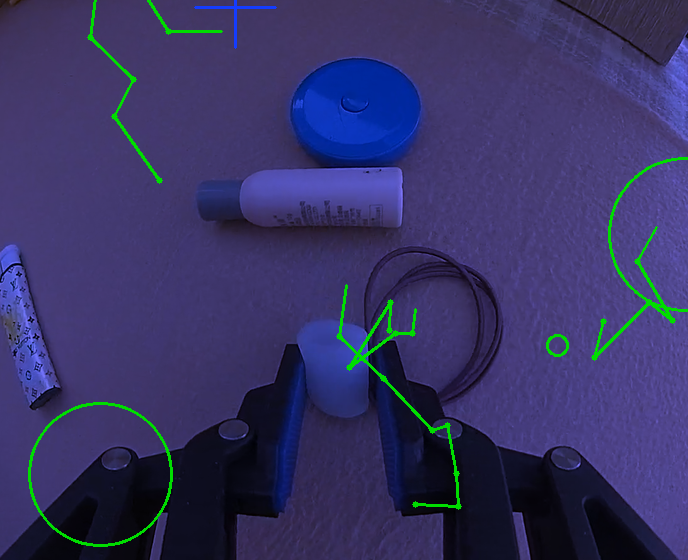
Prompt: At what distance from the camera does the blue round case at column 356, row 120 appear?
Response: The camera sees the blue round case at column 356, row 120 at a depth of 134 millimeters.

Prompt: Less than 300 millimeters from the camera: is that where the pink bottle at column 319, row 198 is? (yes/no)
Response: yes

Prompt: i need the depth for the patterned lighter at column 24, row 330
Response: Relative to the camera, the patterned lighter at column 24, row 330 sits at a depth of 132 millimeters.

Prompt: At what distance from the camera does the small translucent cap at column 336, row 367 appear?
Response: The distance between the lens and the small translucent cap at column 336, row 367 is 112 millimeters.

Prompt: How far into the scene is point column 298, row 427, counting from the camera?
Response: Relative to the camera, point column 298, row 427 sits at a depth of 95 millimeters.

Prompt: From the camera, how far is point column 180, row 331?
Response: In this image, the depth of point column 180, row 331 is roughly 136 millimeters.

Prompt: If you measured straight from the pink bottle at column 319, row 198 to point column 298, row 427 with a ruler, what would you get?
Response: In the real scene, the pink bottle at column 319, row 198 and point column 298, row 427 are separated by 69 millimeters, point to point.

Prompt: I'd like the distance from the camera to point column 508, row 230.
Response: The range from the camera to point column 508, row 230 is 133 millimeters.

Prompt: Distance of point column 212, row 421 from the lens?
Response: From where the picture was taken, point column 212, row 421 is about 128 millimeters away.

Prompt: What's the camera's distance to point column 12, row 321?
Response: The range from the camera to point column 12, row 321 is 133 millimeters.

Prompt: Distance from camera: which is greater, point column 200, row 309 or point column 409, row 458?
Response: Given point column 200, row 309 and point column 409, row 458, the farther one from the lens is point column 200, row 309.

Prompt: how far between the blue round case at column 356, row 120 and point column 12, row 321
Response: The estimated distance from point column 12, row 321 to the blue round case at column 356, row 120 is 179 millimeters.

